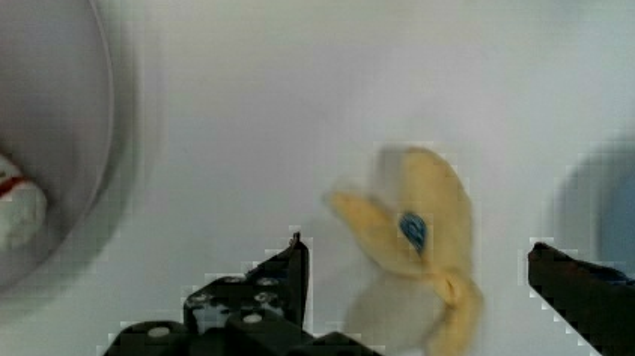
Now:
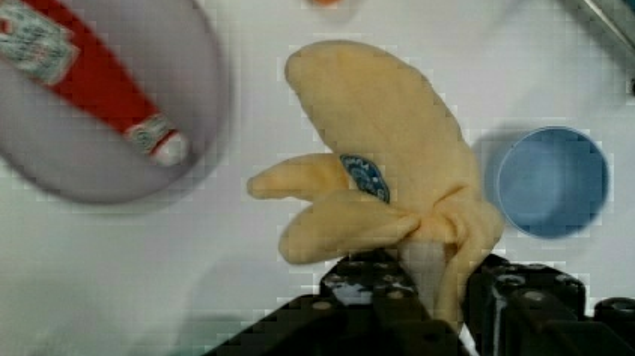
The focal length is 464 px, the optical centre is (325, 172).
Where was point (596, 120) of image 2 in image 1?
out of view
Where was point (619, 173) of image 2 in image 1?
out of view
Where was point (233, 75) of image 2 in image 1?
out of view
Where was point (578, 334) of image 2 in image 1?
on the gripper
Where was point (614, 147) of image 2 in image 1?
out of view
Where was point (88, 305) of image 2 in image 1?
out of view
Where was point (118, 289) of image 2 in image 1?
out of view
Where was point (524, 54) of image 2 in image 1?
out of view
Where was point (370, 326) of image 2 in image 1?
on the gripper
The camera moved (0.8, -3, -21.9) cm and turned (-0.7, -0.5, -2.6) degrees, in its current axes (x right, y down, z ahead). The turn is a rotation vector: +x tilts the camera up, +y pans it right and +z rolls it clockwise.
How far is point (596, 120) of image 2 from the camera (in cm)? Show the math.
Same point in image 1: out of view, so can't triangulate
Depth ≈ 46.1 cm
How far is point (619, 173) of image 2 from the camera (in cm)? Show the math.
Same point in image 1: out of view, so can't triangulate
Depth ≈ 46.3 cm
